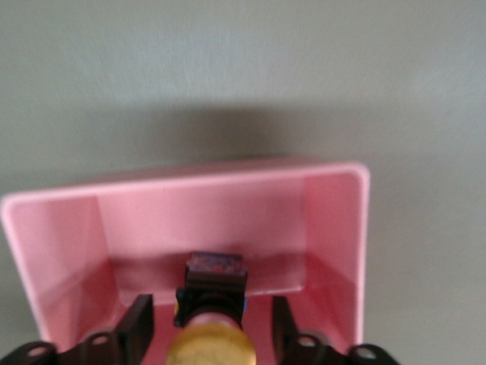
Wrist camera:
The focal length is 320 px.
Relative to my fingertips, how far to the side is the pink-red box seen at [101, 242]? Roughly is fine.
Answer: 7cm to the left
How far away from the viewer does the pink-red box sit? Roughly is fine.
Answer: approximately 19cm
Tell me the distance from the camera to the yellow cap. Roughly is fine.
Answer: approximately 13cm
How far vertically does the pink-red box sit from the gripper's forward line, in the gripper's own frame? Roughly is fine.
Answer: 3cm up
